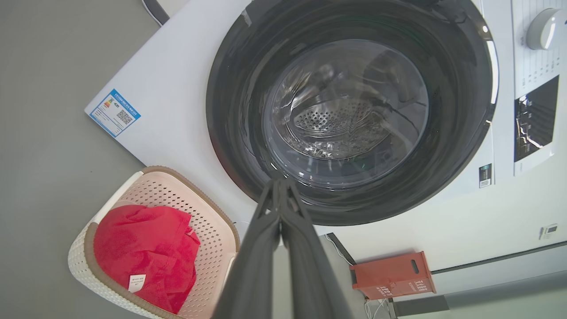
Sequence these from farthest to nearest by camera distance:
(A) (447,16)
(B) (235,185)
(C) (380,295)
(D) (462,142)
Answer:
(C) (380,295) → (B) (235,185) → (D) (462,142) → (A) (447,16)

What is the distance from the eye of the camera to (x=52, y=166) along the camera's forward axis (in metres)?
0.351

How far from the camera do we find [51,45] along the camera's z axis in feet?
1.380

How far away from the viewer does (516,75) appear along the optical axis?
0.305 m

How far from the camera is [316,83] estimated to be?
371 millimetres

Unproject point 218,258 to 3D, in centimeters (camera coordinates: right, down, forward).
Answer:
(-13.4, 22.5, 45.8)

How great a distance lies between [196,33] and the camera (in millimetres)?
319

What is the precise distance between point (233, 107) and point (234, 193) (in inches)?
8.95

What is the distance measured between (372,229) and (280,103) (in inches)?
43.35

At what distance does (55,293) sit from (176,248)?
6.96 inches

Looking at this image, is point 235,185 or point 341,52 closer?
point 341,52

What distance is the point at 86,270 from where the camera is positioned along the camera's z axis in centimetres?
26.1

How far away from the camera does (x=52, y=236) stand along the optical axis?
1.041ft

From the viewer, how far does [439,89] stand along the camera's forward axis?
1.050ft

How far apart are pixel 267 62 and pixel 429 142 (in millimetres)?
311

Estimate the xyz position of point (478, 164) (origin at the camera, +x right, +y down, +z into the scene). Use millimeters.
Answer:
(387, 22, 409)

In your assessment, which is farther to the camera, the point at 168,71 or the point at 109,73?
the point at 109,73

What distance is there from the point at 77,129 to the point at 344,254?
143.9 centimetres

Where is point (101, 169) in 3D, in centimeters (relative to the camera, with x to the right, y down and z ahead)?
(-35.6, 3.1, 41.9)

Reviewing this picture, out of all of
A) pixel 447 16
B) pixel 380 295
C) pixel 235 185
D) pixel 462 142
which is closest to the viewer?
pixel 447 16

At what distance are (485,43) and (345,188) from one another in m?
0.319

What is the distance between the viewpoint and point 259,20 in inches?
11.06

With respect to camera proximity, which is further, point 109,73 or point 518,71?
point 109,73
